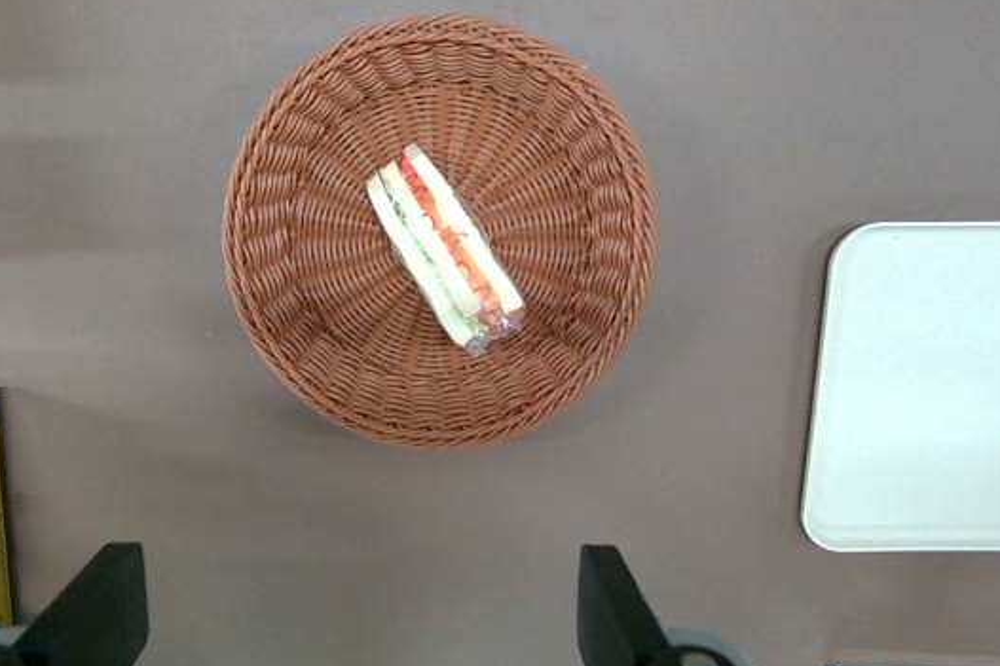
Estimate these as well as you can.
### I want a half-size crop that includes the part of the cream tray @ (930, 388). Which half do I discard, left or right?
Left

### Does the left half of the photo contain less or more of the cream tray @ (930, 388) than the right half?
Less

